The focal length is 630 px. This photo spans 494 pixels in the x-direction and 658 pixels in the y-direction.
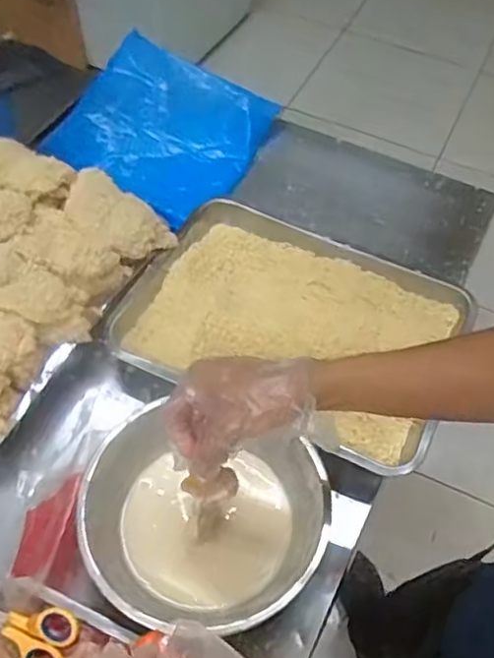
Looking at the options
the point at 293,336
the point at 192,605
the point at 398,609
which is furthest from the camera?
the point at 398,609

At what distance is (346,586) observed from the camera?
133.0cm

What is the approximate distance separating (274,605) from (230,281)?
41.0 centimetres

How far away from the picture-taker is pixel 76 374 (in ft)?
2.529

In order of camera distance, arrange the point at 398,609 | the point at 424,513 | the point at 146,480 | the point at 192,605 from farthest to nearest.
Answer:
the point at 424,513, the point at 398,609, the point at 146,480, the point at 192,605

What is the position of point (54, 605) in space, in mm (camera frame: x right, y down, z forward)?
(-173, 249, 563)

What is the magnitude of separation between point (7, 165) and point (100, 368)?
27.2 centimetres

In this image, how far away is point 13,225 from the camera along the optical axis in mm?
742

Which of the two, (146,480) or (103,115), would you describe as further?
(103,115)

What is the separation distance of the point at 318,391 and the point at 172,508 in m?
0.247

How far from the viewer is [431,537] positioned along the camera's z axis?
4.845 feet

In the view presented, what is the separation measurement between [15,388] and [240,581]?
31.2cm

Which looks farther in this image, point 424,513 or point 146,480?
point 424,513

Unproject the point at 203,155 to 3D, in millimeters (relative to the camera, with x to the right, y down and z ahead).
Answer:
(-65, -259, 958)

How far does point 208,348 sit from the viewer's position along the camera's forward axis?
742mm

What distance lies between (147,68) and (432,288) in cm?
54.4

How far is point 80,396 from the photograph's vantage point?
742 millimetres

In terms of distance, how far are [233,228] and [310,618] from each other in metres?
0.506

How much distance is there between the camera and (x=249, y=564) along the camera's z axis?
0.633 meters

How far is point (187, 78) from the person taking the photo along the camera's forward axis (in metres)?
0.962

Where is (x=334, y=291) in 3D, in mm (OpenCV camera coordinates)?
(110, -47, 792)

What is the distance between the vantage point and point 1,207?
29.69 inches
